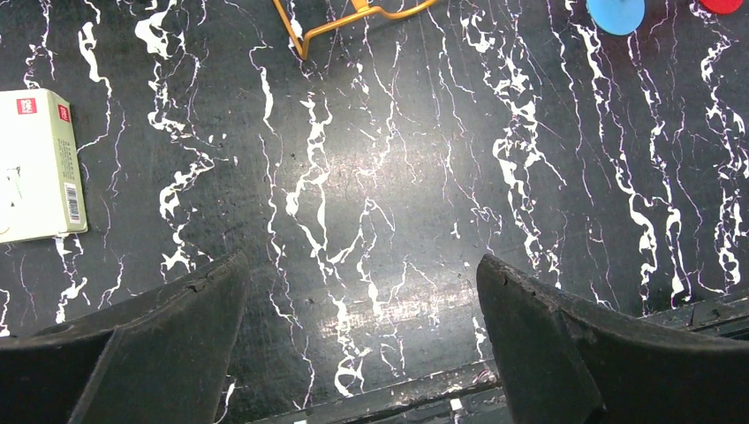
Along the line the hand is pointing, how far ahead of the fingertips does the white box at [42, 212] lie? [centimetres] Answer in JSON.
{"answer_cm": 10.0}
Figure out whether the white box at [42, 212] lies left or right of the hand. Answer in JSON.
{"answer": "left"}
